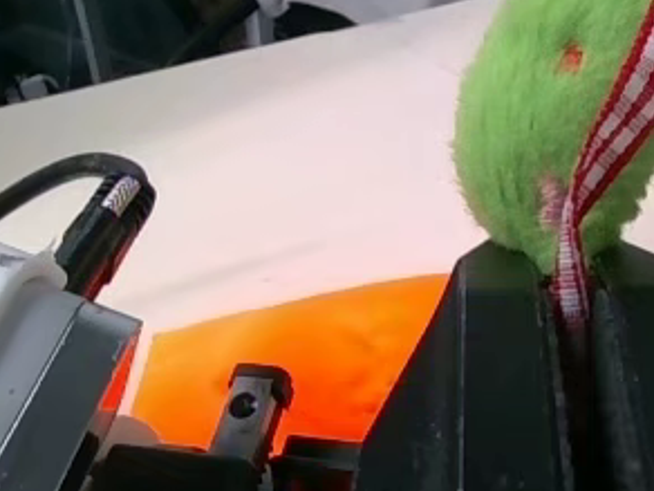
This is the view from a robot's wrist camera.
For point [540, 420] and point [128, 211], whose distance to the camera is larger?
Point [128, 211]
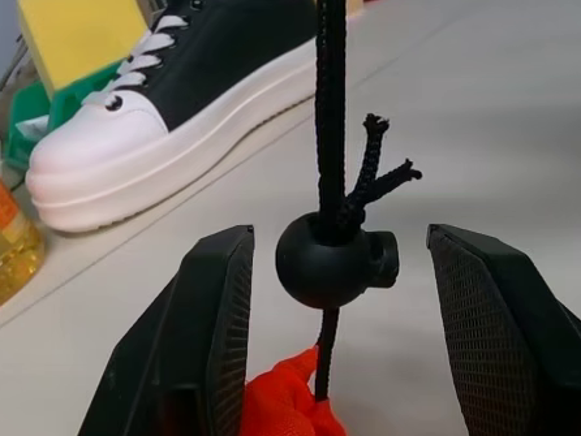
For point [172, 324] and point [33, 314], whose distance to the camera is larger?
Point [33, 314]
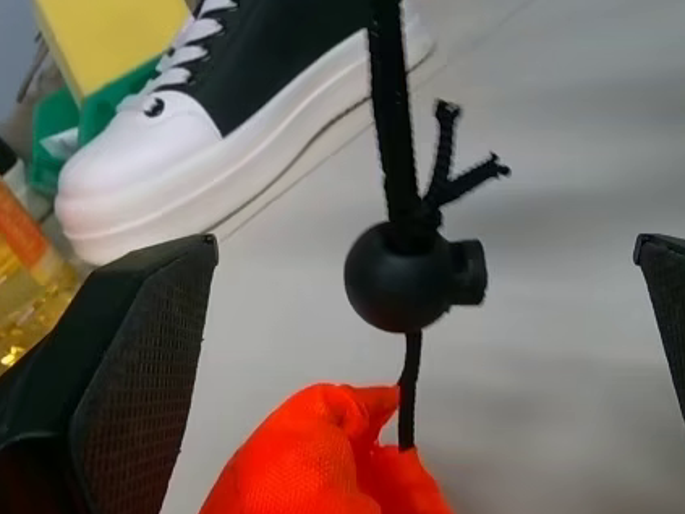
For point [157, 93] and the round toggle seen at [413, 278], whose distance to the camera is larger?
Point [157, 93]
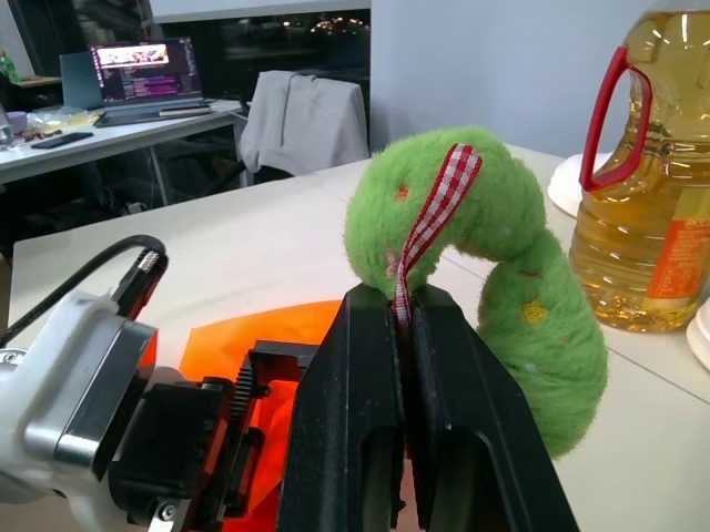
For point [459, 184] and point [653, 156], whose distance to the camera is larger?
Point [653, 156]
